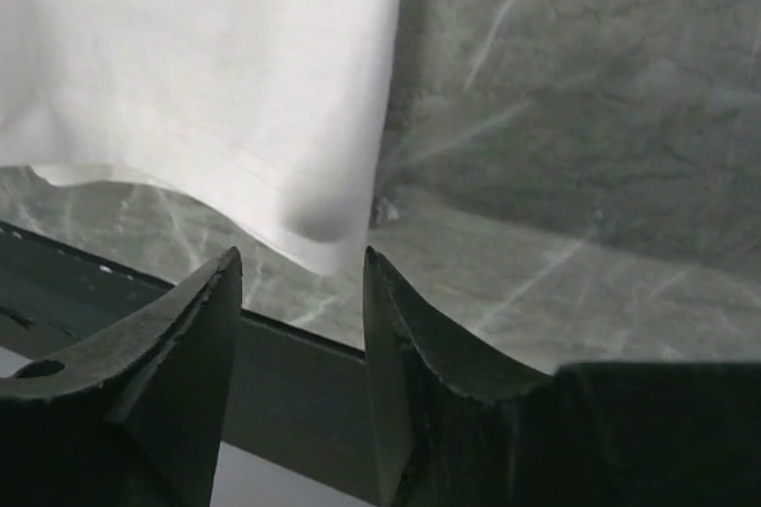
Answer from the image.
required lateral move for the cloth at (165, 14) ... left
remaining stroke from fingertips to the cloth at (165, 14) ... 0.054m
